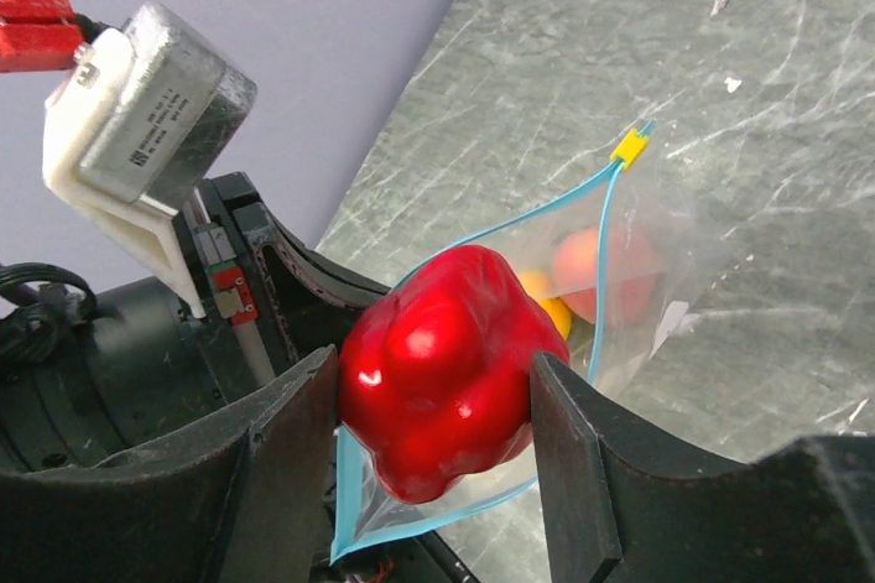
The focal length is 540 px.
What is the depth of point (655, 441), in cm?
8.2
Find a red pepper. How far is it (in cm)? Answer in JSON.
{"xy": [443, 341], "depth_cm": 12.9}
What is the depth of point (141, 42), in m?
0.118
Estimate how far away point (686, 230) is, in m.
0.399
